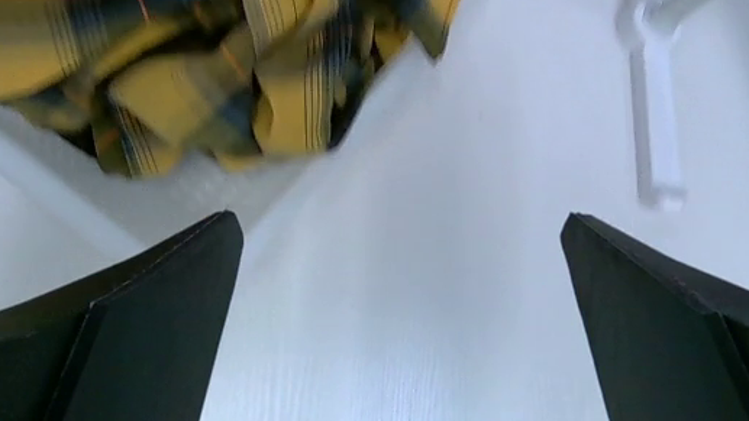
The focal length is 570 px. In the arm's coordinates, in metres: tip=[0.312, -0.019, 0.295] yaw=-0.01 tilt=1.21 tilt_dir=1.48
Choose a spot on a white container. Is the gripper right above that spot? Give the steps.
White container: pixel (7, 139)
Spot straight below the gripper: (318, 304)
Gap right in the image ≈ -0.181 m
Gap up in the image ≈ 0.072 m
Image right, in the arm's axes = (cos(yaw), sin(yaw)) = (cos(-0.01), sin(-0.01)) = (1.000, -0.010)
Image up, in the arm's axes = (-sin(yaw), cos(yaw)) = (0.010, 1.000)
Move = gap right * image right + gap up * image up = -0.181 * (1.000, -0.010) + 0.072 * (0.010, 1.000) = (-0.180, 0.074) m
New position = tip + move = (0.312, -0.019) + (-0.180, 0.074) = (0.132, 0.055) m
Distance to move = sqrt((-0.180)^2 + 0.074^2) = 0.195 m
Lined up (within 0.02 m)? 0.195 >= 0.02, so no
